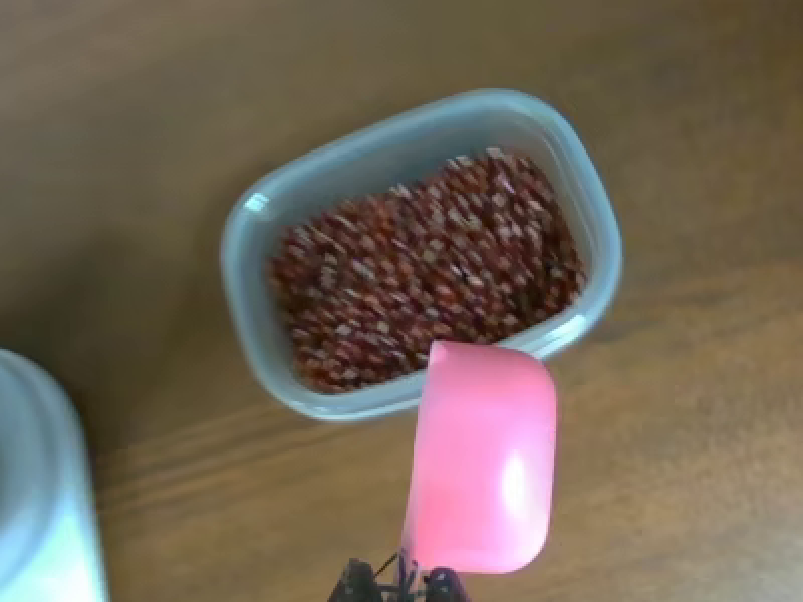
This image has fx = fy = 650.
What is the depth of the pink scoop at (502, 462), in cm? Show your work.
Physical size ≈ 2.4 cm
Edge pixels: (415, 452), (552, 469)
Size in the image = √((552 − 415)² + (469 − 452)²) = 138 px
Distance from the camera = focal length × physical size / size in the image = 650 × 2.4 / 138 = 11.3 cm
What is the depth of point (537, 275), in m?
0.290
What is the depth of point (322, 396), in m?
0.264
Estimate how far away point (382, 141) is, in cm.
28.4
